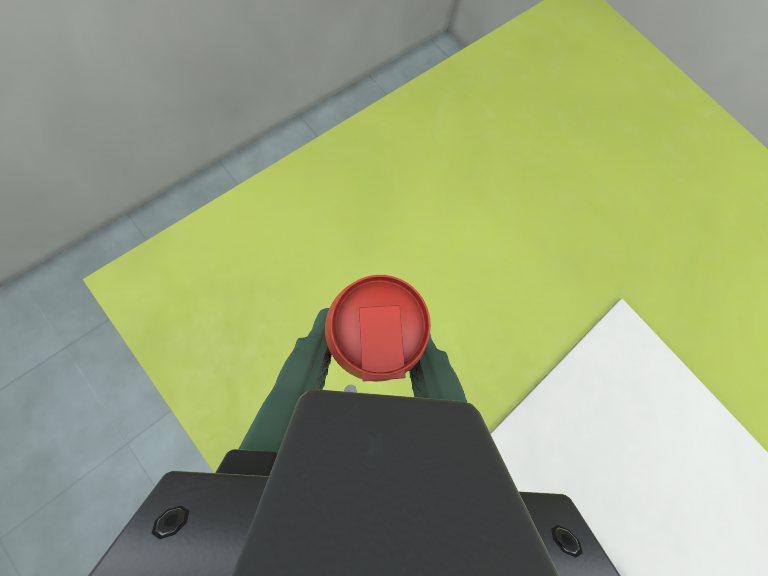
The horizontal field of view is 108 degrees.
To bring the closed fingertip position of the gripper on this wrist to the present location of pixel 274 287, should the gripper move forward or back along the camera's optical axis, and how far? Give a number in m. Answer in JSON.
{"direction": "forward", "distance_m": 0.242}

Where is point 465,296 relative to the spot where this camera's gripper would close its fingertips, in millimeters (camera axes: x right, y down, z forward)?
(132, -9, 266)

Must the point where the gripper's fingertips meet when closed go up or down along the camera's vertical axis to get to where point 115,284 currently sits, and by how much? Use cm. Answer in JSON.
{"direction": "up", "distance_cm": 2.7}

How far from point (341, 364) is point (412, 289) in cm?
3.7

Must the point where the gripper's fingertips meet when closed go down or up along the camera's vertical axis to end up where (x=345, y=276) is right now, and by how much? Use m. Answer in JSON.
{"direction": "up", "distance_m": 0.039}

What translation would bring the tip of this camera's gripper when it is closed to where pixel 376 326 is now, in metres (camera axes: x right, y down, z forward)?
(0.005, -0.009, -0.073)

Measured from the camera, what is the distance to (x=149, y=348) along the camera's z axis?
1.233 feet

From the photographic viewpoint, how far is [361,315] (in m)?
0.094

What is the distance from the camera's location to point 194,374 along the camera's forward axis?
0.374 meters

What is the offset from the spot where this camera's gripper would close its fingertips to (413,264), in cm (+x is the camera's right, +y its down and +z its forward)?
(5.3, -5.9, 26.9)

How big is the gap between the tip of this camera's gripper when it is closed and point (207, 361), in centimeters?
32.2

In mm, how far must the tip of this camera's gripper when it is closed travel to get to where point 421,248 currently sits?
296

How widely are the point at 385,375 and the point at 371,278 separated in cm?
3.2

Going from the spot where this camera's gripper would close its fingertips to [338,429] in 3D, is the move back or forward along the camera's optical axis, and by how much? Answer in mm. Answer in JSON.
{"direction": "back", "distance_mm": 127}

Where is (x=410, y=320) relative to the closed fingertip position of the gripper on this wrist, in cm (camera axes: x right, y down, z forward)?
(1.6, -1.1, -7.1)

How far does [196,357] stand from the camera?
0.379 m

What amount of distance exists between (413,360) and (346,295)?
1.23 inches

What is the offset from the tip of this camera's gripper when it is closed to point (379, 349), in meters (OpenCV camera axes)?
(0.006, -0.002, -0.075)

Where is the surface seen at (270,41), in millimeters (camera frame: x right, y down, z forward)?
(-395, -859, 981)

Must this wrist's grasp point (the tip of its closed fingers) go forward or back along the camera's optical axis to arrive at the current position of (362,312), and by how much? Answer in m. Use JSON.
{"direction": "back", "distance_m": 0.073}
